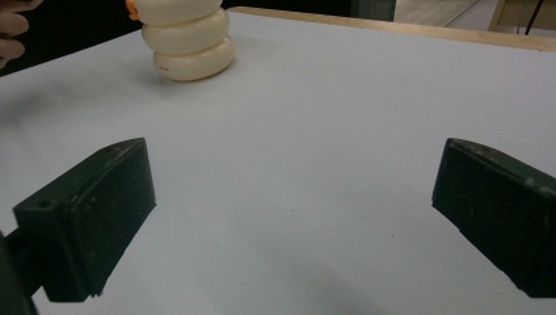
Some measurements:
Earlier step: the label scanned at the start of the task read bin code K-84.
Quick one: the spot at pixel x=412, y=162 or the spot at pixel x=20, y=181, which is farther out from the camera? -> spot at pixel x=20, y=181
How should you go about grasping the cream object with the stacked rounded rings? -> Grip its sides gently, keeping clear of the hand
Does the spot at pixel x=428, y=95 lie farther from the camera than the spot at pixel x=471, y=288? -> yes
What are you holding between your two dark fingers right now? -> Nothing, the gripper is empty
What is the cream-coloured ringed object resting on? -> It is resting on the pale tabletop.
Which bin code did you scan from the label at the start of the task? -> K-84
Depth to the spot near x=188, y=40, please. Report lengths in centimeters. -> 30.6
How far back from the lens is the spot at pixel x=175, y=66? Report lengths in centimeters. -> 32.4
